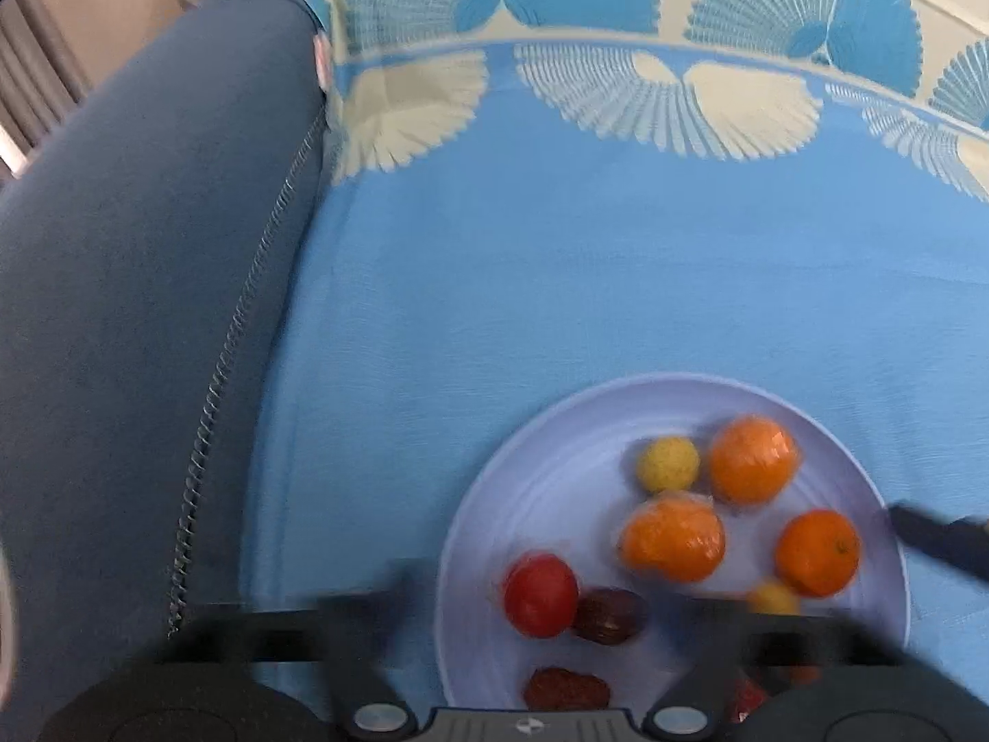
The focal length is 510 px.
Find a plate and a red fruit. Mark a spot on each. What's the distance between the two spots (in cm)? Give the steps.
Plate: at (520, 468), depth: about 20.5 cm
Red fruit: at (541, 593), depth: about 17.0 cm
Difference across the image: about 4.2 cm
Depth difference = 20.5 - 17.0 = 3.5 cm
Straight-line distance = sqrt(difference across the image^2 + depth difference^2) = sqrt(4.2^2 + 3.5^2) = 5.5 cm
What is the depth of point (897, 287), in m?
0.26
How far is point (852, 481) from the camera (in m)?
0.19
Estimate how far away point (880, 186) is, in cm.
29.7
